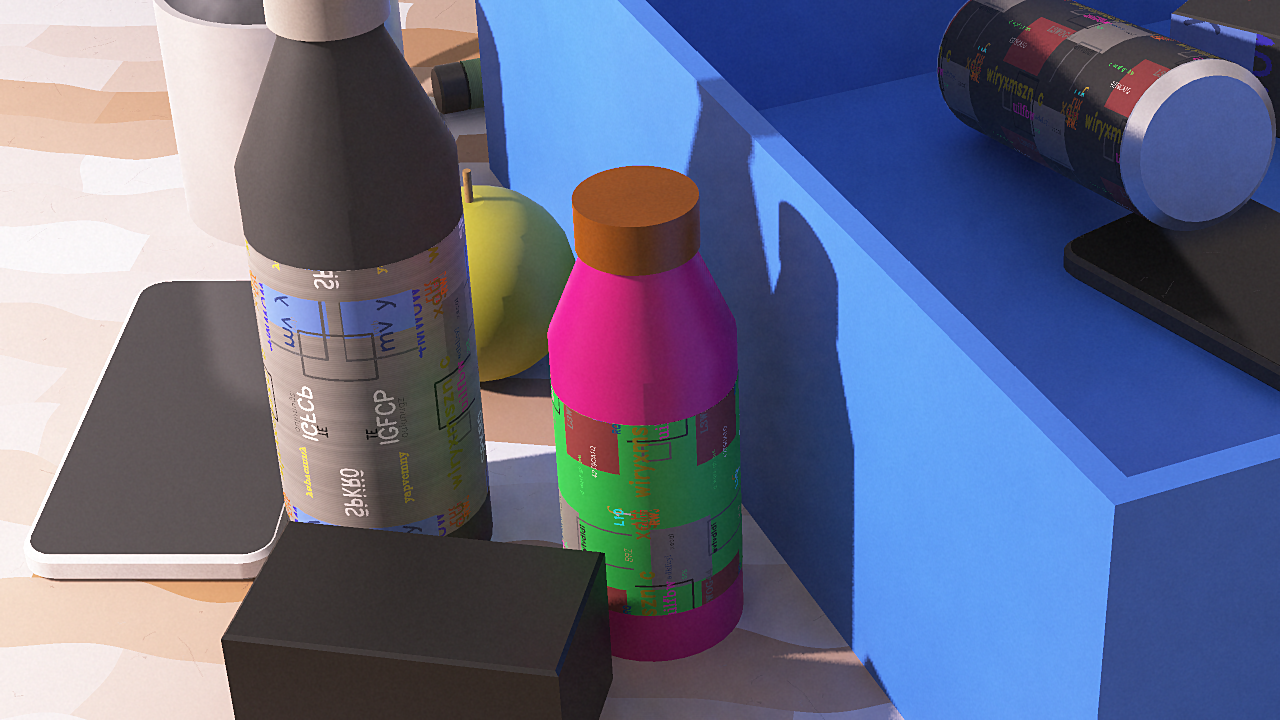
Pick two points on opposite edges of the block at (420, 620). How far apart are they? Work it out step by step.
Real size ≈ 9.0 cm
Endpoints: (231, 620), (608, 620)
Size in the image = 608 - 231 = 377 px
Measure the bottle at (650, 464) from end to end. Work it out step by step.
Real size ≈ 12.8 cm
Endpoints: (631, 166), (664, 660)
Size in the image = sqrt((664 - 631)^2 + (660 - 166)^2) = 495 px
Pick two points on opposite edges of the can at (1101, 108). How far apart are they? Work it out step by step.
Real size ≈ 5.2 cm
Endpoints: (1067, 177), (1142, 27)
Size in the image = sqrt((1142 - 1067)^2 + (177 - 27)^2) = 168 px
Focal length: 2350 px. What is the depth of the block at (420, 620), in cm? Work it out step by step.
Depth = focal length * real size / size in the image = 2350 * 9.0 / 377 = 56.1 cm
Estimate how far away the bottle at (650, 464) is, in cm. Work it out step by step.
Depth = focal length * real size / size in the image = 2350 * 12.8 / 495 = 60.8 cm
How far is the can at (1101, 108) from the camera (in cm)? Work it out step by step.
Depth = focal length * real size / size in the image = 2350 * 5.2 / 168 = 72.7 cm
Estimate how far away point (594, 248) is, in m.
0.547
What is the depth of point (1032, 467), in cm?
47.7
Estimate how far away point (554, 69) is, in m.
0.725
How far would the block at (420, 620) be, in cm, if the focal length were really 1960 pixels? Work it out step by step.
Depth = focal length * real size / size in the image = 1960 * 9.0 / 377 = 46.8 cm
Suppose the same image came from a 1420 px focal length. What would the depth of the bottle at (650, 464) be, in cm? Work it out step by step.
Depth = focal length * real size / size in the image = 1420 * 12.8 / 495 = 36.7 cm
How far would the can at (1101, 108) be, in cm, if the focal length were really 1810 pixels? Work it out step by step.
Depth = focal length * real size / size in the image = 1810 * 5.2 / 168 = 56.0 cm
